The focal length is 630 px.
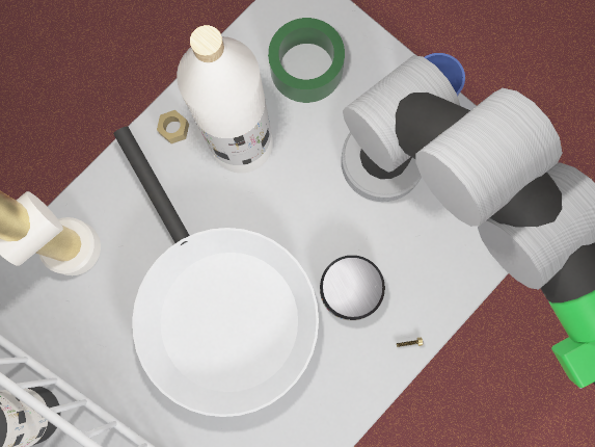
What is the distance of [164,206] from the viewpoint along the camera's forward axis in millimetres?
828

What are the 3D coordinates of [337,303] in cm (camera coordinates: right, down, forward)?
(5.2, 10.3, 81.9)

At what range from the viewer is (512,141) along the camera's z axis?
54.7 cm

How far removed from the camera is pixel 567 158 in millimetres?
1567

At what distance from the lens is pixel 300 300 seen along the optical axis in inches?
33.04

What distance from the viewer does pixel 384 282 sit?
858 mm

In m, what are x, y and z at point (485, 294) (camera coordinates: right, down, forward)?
(0.252, 0.096, 0.852)

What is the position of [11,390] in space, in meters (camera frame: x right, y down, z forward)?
(-0.321, 0.188, 0.705)

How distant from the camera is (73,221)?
0.846 metres

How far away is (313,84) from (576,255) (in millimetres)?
414

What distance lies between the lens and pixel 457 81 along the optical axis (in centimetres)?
84.9

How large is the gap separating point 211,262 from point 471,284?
0.354m

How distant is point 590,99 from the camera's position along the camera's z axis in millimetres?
1594

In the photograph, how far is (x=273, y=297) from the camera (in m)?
0.853
